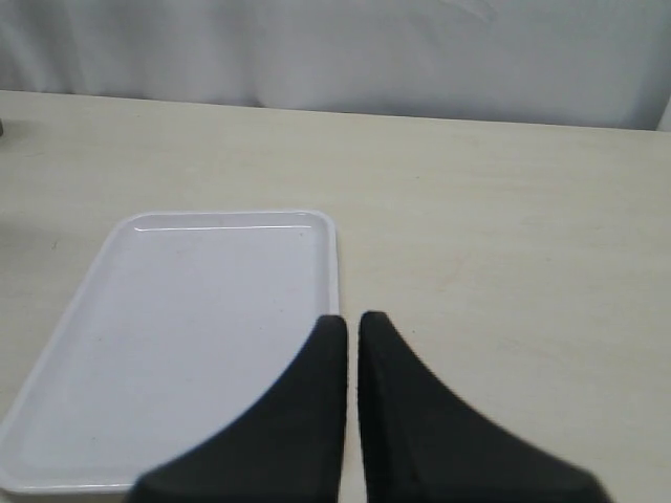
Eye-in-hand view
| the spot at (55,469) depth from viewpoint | 11.4 in |
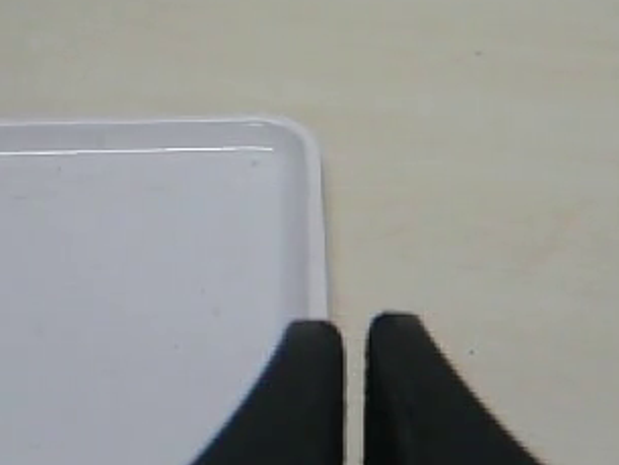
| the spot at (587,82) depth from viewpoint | 20.8 in |
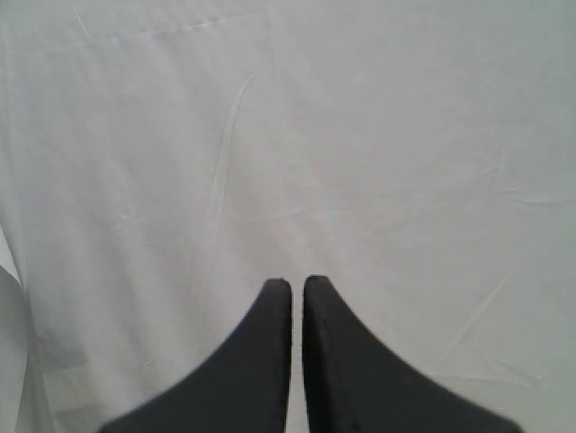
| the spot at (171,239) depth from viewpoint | 31.6 in |
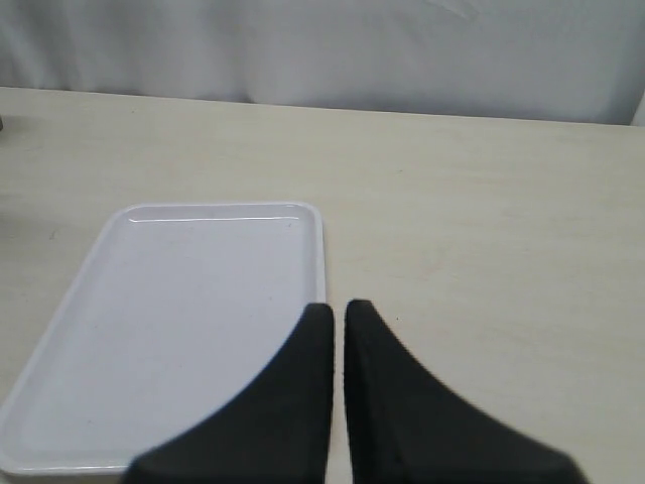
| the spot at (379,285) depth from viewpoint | 15.9 in |
